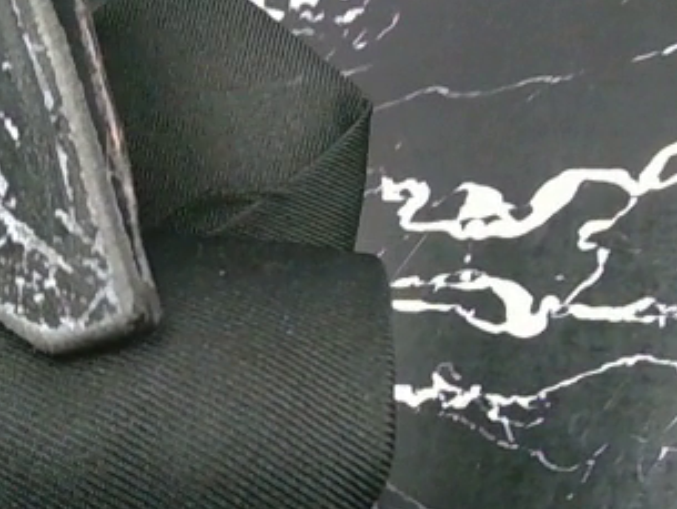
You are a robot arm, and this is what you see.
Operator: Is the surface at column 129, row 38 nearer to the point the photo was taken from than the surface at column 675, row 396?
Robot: Yes.
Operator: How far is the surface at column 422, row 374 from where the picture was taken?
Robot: It's roughly 33.4 cm from the lens.
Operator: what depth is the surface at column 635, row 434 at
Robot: Maybe 29.4 cm.
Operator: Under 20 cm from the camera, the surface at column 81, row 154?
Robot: Yes.
